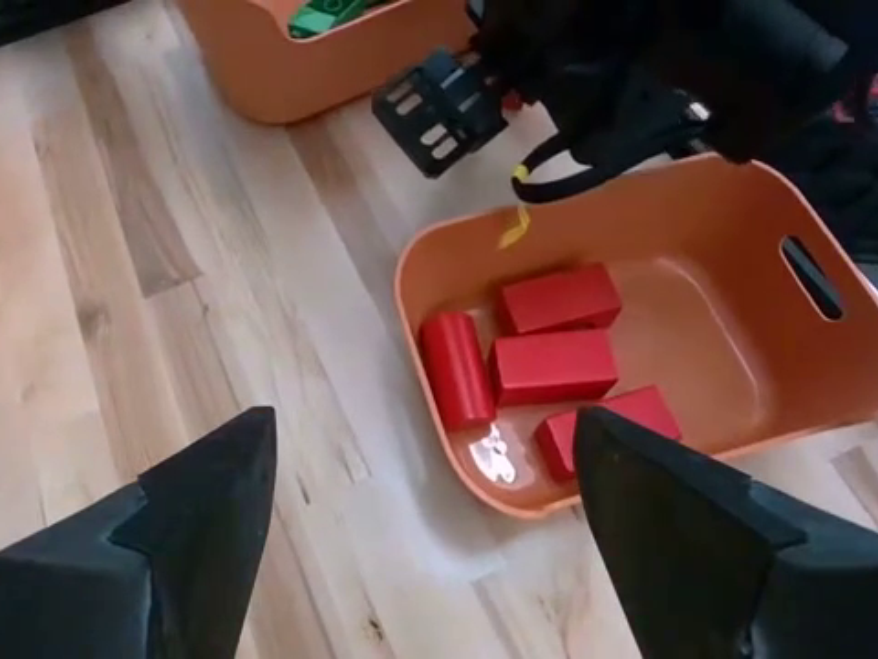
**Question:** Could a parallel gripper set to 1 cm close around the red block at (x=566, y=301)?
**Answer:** Nope.

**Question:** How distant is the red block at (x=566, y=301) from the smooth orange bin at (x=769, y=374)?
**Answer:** 12 cm.

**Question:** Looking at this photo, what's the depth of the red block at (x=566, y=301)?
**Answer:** 32 cm.

